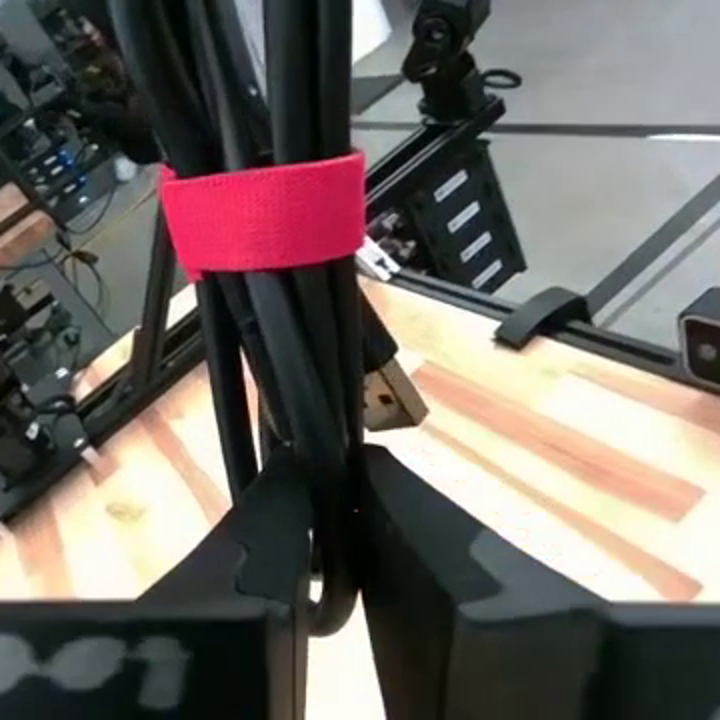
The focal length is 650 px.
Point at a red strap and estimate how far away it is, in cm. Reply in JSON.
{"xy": [263, 209], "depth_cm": 8.3}
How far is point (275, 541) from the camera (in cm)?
7.2
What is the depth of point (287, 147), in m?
0.08
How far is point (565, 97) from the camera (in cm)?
273.2
